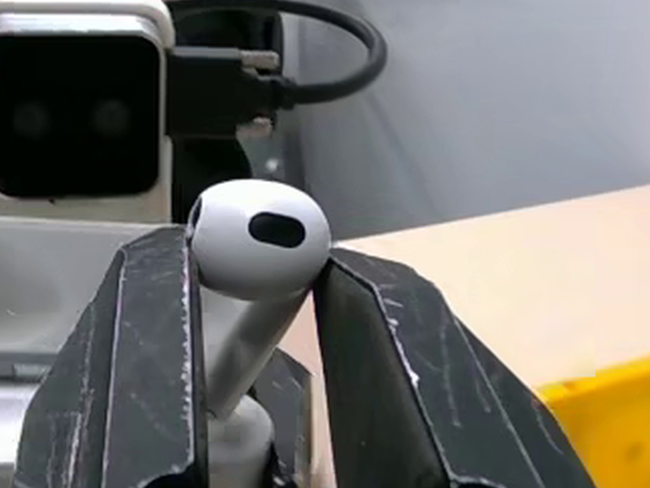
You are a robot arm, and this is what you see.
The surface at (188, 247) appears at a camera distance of 3.5 inches.
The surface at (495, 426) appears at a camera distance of 2.6 inches.
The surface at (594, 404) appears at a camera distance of 14.9 inches.
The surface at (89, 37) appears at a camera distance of 6.2 inches.
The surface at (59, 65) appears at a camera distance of 6.2 inches.
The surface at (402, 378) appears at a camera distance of 2.7 inches.
